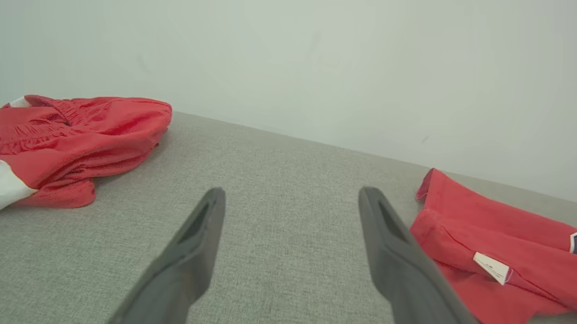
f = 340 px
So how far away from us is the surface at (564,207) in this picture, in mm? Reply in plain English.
The surface at (564,207) has a depth from the camera of 498 mm.
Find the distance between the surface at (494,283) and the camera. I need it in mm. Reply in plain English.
Looking through the camera, the surface at (494,283) is about 250 mm away.
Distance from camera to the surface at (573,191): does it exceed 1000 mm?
no
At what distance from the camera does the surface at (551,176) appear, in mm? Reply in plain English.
Measured from the camera, the surface at (551,176) is 701 mm away.
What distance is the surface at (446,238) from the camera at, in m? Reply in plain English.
The range from the camera to the surface at (446,238) is 0.276 m.
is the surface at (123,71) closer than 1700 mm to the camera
yes
